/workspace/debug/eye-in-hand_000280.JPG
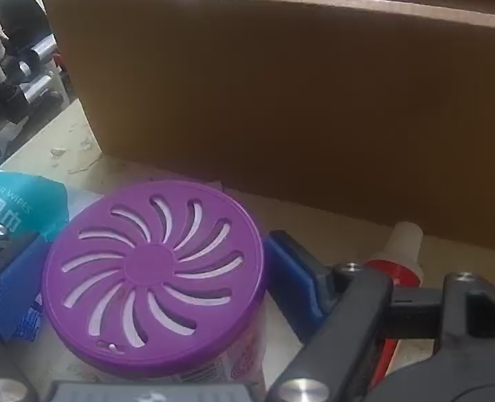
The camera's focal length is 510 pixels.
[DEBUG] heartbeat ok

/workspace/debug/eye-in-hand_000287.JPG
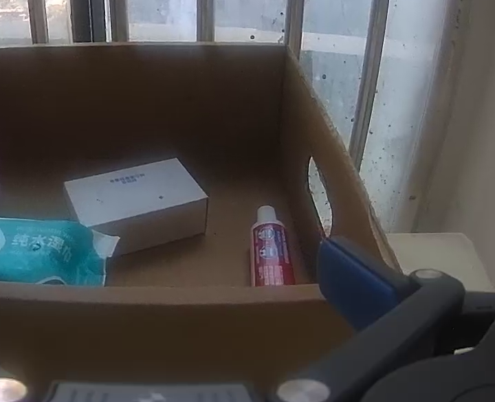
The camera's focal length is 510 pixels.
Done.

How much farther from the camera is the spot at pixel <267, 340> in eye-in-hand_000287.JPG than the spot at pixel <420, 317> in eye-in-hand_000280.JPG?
14.8 centimetres

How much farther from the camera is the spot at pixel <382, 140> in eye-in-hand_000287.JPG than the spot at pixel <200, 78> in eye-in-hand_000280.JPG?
66.8 centimetres

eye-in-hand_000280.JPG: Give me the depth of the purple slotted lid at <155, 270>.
11.2 centimetres

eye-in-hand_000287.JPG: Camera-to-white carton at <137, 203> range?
39.0 centimetres

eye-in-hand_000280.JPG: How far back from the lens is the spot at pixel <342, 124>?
23.7 centimetres

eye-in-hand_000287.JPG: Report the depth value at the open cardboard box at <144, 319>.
22.2 centimetres

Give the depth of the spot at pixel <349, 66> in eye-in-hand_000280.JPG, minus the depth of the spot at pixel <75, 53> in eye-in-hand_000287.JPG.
-22.5 centimetres

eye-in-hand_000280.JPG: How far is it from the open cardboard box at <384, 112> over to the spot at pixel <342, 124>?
2.3 centimetres

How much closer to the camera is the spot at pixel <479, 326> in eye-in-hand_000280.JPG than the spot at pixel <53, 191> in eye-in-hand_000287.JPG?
37.7 centimetres

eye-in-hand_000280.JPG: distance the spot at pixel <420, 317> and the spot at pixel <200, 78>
19.1 centimetres

